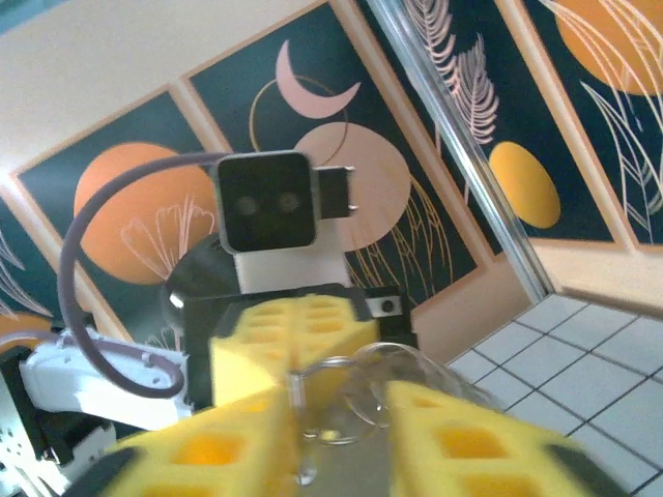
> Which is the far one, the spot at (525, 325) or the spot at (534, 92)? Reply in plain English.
Of the spot at (525, 325) and the spot at (534, 92), the more remote from the camera is the spot at (525, 325).
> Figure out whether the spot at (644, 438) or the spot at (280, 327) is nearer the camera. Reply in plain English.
Looking at the spot at (280, 327) and the spot at (644, 438), the camera sits closer to the spot at (280, 327).
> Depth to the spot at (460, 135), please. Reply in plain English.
The depth at the spot at (460, 135) is 80.9cm.
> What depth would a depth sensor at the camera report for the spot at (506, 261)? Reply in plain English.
The distance from the camera to the spot at (506, 261) comes out to 86.7cm.
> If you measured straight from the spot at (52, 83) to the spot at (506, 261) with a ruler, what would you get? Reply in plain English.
As the crow flies, the spot at (52, 83) to the spot at (506, 261) is 93.3cm.
